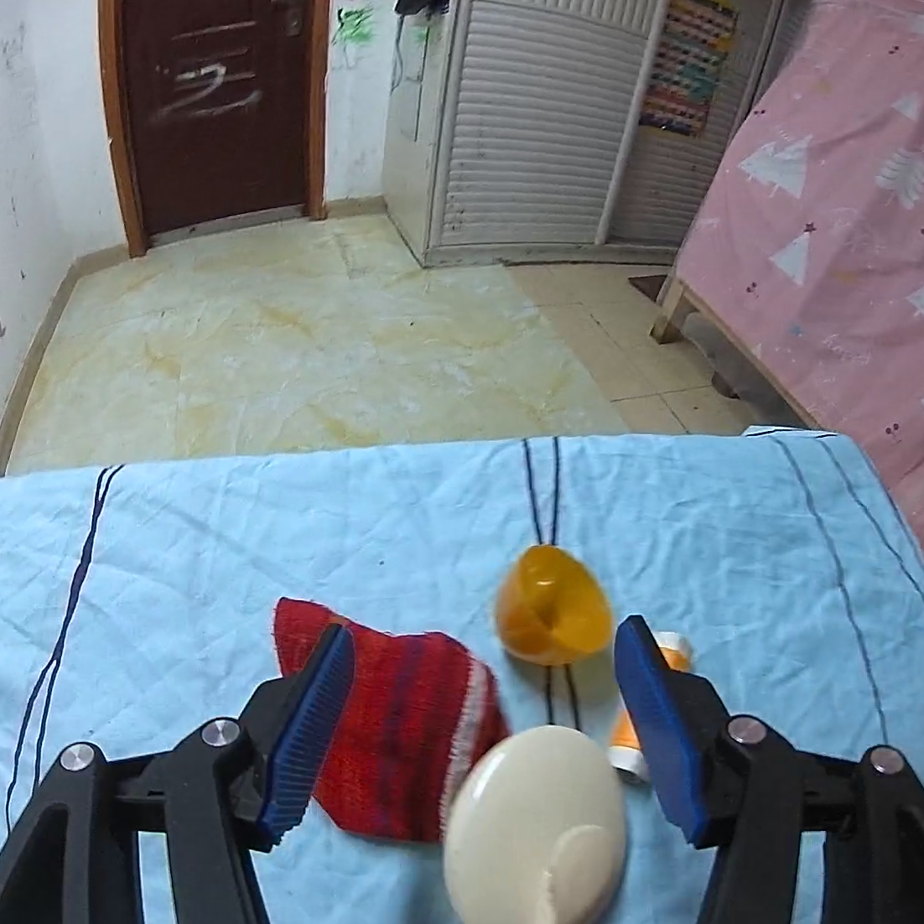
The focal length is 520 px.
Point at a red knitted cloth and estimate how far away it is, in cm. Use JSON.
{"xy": [419, 721], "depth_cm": 14.2}
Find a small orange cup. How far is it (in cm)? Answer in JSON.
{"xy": [554, 619], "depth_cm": 17.4}
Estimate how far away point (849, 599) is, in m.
0.22
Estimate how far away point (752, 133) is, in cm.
105.1
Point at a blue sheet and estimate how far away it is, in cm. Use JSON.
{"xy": [769, 547], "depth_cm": 23.0}
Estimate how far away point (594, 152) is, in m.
1.55
